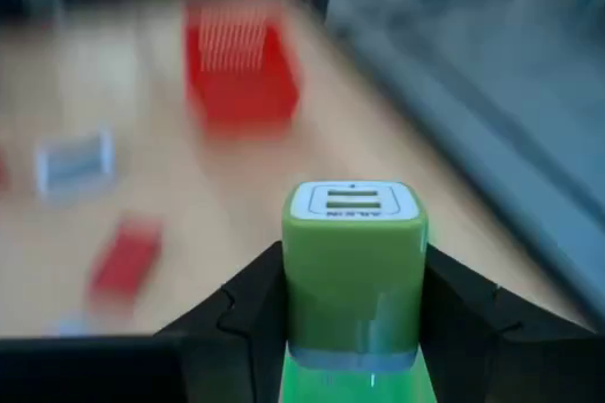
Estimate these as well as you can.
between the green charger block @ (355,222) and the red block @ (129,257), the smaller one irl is the green charger block.
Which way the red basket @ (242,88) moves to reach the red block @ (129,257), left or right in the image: left.
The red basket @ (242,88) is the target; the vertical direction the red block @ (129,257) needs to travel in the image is up.
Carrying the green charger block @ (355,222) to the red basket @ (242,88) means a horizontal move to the left in the frame.
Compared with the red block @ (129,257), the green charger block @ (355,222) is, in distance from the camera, closer.
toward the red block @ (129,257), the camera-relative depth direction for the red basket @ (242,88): closer
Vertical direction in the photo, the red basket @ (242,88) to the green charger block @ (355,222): down.
